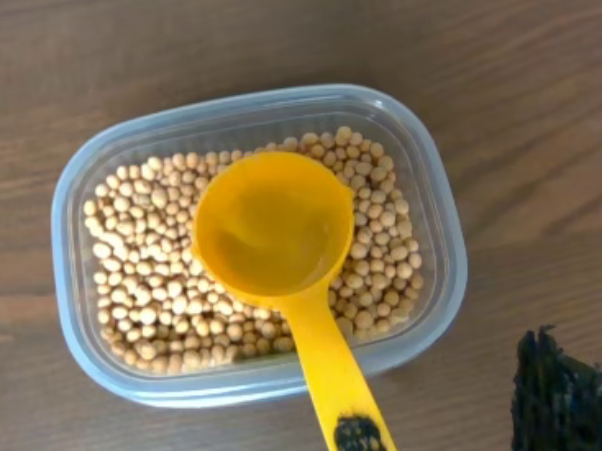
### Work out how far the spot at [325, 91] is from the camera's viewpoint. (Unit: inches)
8.9 in.

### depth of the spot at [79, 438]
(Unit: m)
0.254 m.

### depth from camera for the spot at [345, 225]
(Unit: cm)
21.7 cm.

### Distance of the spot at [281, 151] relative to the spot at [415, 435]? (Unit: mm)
154 mm.

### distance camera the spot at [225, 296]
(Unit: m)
0.227 m.

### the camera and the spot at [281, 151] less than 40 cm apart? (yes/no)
Yes.

